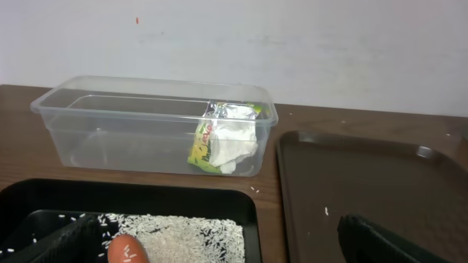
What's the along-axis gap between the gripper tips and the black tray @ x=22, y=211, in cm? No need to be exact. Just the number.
14
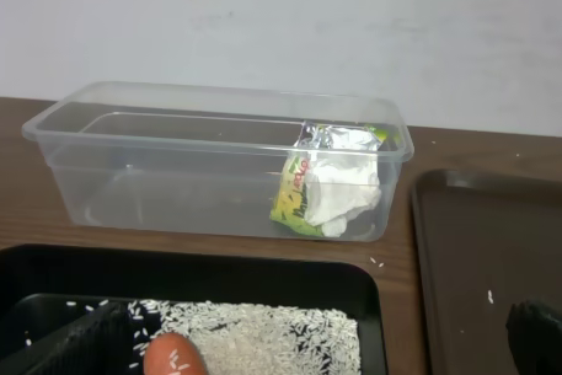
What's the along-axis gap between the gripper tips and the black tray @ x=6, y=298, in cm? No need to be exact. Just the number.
14
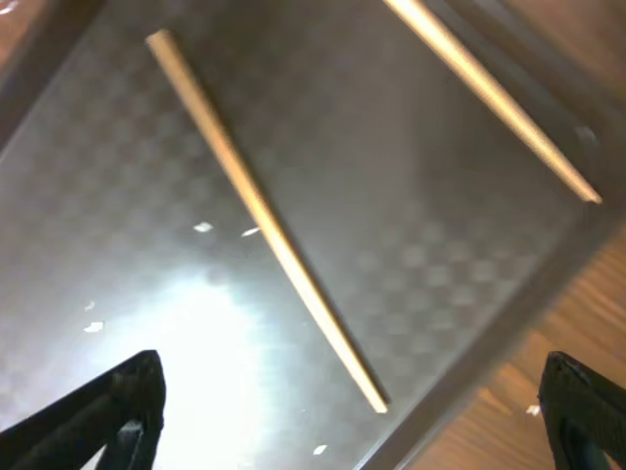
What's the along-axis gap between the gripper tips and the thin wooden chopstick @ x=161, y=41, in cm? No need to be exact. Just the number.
18
